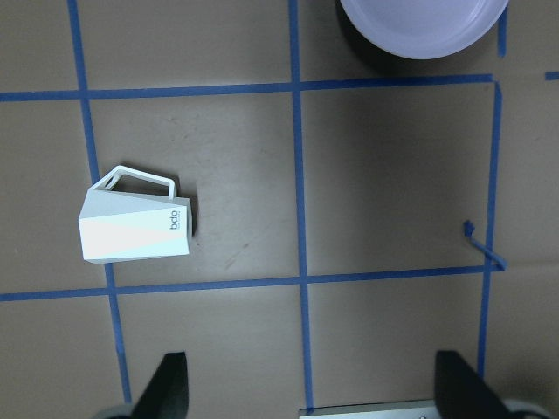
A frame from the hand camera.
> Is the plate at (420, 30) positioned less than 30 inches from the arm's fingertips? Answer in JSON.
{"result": true}
